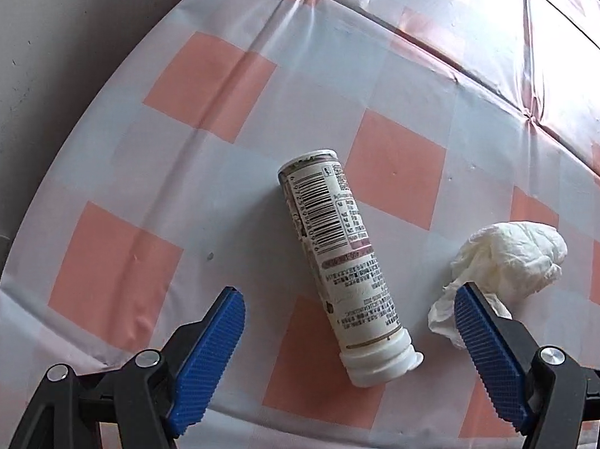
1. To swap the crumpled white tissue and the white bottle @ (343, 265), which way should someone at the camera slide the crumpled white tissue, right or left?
left
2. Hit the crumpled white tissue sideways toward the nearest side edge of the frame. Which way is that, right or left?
right
